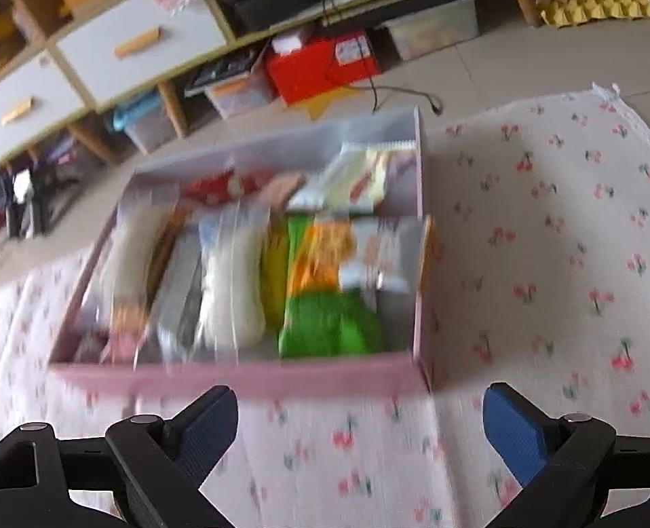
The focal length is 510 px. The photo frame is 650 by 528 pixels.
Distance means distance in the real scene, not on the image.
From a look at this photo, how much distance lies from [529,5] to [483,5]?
143mm

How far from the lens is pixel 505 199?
12.13 inches

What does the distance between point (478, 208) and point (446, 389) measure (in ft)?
0.408

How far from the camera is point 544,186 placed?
30.1 cm

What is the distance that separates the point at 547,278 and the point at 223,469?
210 mm

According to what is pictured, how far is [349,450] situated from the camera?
24.6 centimetres

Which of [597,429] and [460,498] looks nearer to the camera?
[597,429]

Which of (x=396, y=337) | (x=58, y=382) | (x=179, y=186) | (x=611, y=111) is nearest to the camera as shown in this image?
(x=396, y=337)

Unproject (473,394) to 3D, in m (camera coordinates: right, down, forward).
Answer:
(0.074, 0.065, 0.239)

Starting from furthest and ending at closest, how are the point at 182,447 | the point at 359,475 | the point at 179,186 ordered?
1. the point at 179,186
2. the point at 359,475
3. the point at 182,447

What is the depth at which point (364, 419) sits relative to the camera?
254 mm

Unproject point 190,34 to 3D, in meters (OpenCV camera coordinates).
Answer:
(-0.286, -0.476, 0.954)

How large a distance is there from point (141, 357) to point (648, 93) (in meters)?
0.903

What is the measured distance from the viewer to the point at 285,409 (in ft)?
0.898

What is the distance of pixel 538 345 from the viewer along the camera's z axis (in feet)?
0.790

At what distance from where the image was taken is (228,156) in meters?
0.387

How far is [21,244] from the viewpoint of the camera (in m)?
1.220

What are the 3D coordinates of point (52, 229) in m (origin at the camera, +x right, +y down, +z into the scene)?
(-0.719, -0.093, 1.197)

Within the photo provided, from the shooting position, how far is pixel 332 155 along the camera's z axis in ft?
1.227

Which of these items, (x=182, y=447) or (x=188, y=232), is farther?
(x=188, y=232)

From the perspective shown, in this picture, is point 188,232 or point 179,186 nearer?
point 188,232

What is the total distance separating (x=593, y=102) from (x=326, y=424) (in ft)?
0.957
